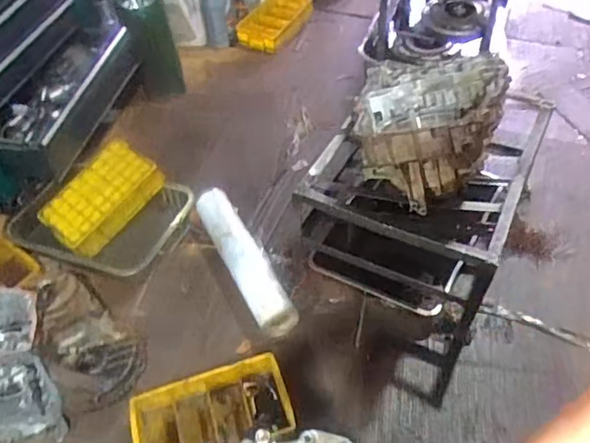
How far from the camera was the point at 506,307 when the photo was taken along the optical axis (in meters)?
1.454

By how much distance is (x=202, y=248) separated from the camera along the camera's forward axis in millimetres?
1701

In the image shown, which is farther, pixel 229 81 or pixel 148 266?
pixel 229 81

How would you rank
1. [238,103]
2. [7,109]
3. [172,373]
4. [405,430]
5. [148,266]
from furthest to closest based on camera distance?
1. [238,103]
2. [7,109]
3. [148,266]
4. [172,373]
5. [405,430]

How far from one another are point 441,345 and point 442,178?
453 millimetres

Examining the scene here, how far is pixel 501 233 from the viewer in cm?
124.3

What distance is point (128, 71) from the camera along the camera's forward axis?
207.1 centimetres

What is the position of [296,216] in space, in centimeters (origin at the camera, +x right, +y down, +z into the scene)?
(0.3, -1.4, 159.6)

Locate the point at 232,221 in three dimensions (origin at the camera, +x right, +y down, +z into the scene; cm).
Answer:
(-18.3, -0.1, 162.0)

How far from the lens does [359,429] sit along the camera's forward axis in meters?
1.415

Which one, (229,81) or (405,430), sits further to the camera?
(229,81)

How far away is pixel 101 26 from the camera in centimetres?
216.5

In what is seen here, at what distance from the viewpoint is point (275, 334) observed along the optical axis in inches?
57.22

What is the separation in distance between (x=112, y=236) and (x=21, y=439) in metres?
0.620

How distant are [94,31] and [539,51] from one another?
1.684 metres

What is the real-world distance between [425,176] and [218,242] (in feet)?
2.177

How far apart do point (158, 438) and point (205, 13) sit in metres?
1.783

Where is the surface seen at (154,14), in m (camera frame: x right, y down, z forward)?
(-0.536, -0.790, 2.134)

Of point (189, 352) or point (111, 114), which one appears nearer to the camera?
point (189, 352)

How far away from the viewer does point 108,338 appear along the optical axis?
142.9 centimetres

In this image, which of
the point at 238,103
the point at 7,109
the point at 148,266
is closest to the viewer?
the point at 148,266

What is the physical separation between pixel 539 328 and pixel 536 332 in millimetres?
16

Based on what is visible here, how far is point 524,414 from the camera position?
1292mm
